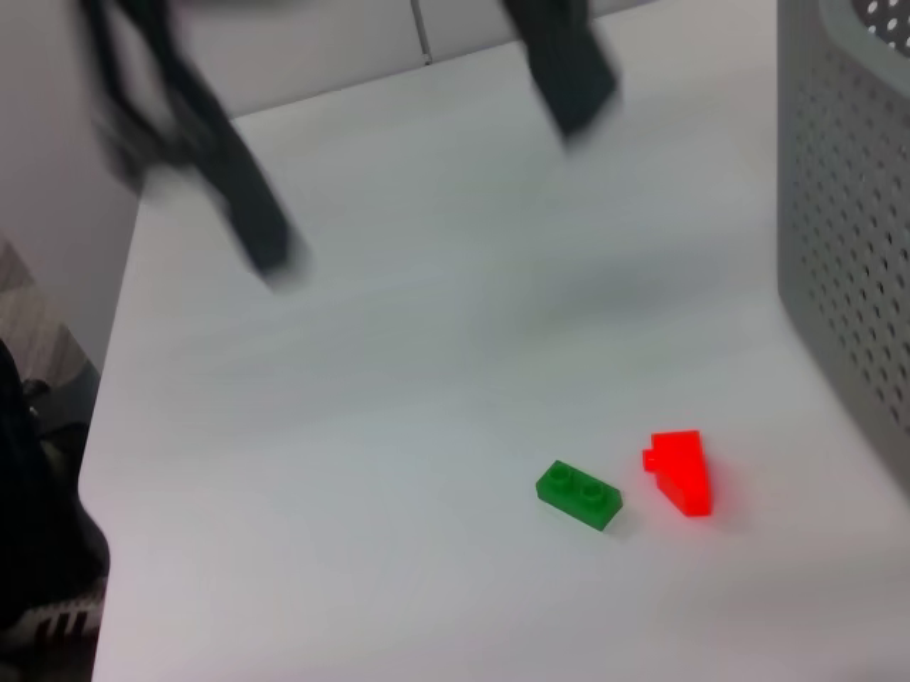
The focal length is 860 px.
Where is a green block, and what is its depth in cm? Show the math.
Pixel: (577, 492)
Edges: (542, 475), (616, 514)
Apparent size = sqrt((616 - 542)**2 + (514 - 475)**2) = 84 px
True size ~ 3.3 cm
Distance = focal length * true size / apparent size = 860 * 3.3 / 84 = 33.8 cm
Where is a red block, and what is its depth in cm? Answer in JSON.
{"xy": [684, 475], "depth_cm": 33.0}
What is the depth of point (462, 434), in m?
0.39
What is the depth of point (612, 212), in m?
0.50
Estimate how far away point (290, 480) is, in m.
0.39
